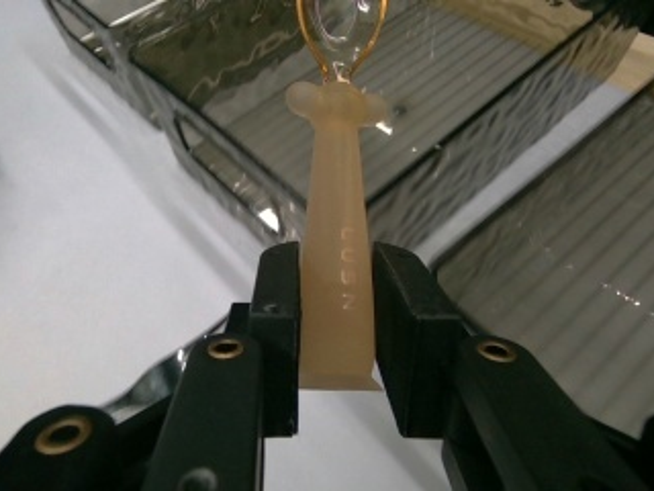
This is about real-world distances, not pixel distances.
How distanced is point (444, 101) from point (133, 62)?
19.1cm

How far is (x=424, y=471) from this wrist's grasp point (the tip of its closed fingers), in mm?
114

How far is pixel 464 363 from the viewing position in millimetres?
69

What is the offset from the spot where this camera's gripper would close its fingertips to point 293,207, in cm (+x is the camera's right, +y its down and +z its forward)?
(-1.2, -2.1, 5.4)

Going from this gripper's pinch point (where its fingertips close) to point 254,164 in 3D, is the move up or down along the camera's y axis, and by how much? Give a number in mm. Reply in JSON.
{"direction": "up", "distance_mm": 38}

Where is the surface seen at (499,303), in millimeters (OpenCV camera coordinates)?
(81, 28, 217)

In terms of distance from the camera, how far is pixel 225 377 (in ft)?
0.204

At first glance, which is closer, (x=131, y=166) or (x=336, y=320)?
(x=336, y=320)

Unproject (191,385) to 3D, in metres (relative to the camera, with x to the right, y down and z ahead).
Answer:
(-0.019, 0.019, 0.060)

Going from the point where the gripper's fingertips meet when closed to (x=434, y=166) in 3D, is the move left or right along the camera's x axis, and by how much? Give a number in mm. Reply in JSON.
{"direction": "right", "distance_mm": 43}

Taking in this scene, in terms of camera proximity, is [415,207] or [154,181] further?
[154,181]

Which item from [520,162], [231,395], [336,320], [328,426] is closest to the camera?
[231,395]

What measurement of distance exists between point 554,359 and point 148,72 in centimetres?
22.7

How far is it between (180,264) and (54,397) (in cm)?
8.7

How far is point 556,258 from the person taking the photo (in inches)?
9.01

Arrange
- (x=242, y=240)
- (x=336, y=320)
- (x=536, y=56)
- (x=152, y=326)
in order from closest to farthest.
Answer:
1. (x=336, y=320)
2. (x=152, y=326)
3. (x=242, y=240)
4. (x=536, y=56)

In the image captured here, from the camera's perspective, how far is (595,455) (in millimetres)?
52

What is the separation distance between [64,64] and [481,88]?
0.320 m

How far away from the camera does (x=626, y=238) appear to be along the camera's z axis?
0.234 meters

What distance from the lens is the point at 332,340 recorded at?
87mm

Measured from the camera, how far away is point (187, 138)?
0.228m

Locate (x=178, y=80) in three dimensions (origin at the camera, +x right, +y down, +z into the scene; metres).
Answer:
(-0.091, -0.101, 0.264)

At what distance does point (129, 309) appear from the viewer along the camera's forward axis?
222 mm

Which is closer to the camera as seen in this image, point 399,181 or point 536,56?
point 399,181

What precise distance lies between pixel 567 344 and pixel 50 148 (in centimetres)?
32.9

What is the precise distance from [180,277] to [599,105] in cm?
27.0

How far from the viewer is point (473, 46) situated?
32.5 cm
